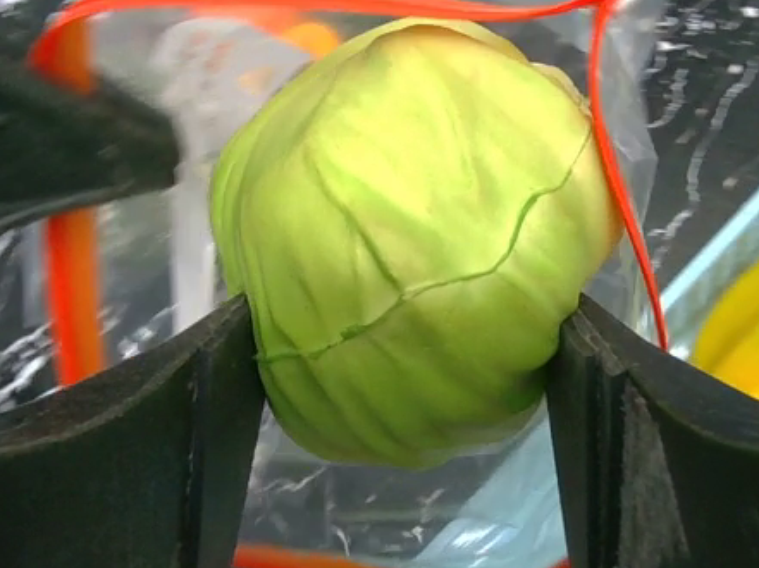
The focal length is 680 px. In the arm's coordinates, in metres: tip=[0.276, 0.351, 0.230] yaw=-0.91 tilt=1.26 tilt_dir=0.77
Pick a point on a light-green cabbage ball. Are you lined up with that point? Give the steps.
Light-green cabbage ball: at (415, 219)
Spot straight below the gripper: (412, 301)
Gap right in the picture: about 0.014 m
Gap up in the picture: about 0.004 m
Picture right, in the arm's axes = (cos(yaw), sin(yaw)) = (cos(-0.91), sin(-0.91)) = (0.614, -0.790)
Picture up, in the arm's axes = (-sin(yaw), cos(yaw)) = (0.790, 0.614)
Move = gap right * picture right + gap up * picture up = 0.014 * (0.614, -0.790) + 0.004 * (0.790, 0.614) = (0.012, -0.009) m
Goal = tip + move = (0.276, 0.351) + (0.012, -0.009) = (0.288, 0.342) m
Distance to move = sqrt(0.012^2 + (-0.009)^2) = 0.015 m
Lined up (within 0.02 m)? 0.015 < 0.02, so yes
